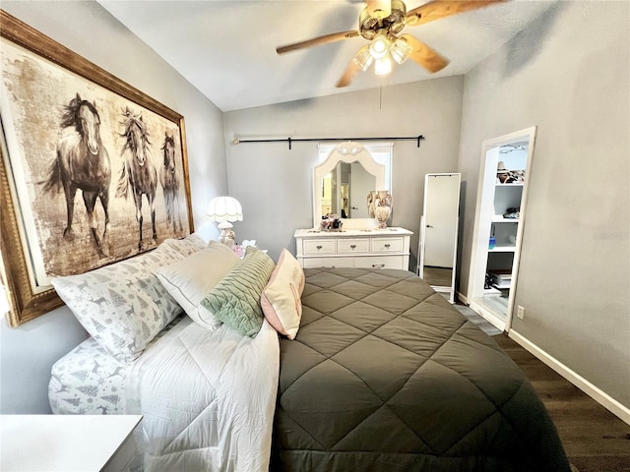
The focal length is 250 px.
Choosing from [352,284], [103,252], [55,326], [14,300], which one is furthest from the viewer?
[352,284]

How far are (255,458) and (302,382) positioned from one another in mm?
283

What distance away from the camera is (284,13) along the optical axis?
5.21ft

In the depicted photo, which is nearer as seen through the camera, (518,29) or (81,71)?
(81,71)

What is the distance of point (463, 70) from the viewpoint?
2900 mm

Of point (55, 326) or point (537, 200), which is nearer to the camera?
point (55, 326)

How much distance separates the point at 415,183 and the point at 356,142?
3.07 feet

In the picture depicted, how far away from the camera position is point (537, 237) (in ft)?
6.71

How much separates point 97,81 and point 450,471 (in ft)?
7.73

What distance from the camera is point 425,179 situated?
3.04 m

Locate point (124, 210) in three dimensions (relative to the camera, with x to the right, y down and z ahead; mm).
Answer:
(-1115, -147, 1453)

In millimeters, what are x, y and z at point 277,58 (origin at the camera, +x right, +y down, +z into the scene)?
(-319, -1494, 2088)

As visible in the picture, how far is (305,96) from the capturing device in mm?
3020

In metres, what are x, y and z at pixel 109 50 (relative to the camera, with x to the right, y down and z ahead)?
(-1.15, -1.04, 1.39)

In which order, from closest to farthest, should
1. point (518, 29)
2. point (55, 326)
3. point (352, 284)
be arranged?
1. point (55, 326)
2. point (352, 284)
3. point (518, 29)

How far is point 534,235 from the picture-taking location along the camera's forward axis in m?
2.08

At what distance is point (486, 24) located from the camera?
203cm

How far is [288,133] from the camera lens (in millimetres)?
3133

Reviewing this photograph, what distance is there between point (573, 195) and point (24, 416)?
119 inches

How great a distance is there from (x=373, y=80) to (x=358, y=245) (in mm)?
1885

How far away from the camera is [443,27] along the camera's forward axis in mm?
1992

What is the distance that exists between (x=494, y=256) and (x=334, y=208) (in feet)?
7.91

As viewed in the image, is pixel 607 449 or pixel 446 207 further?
pixel 446 207
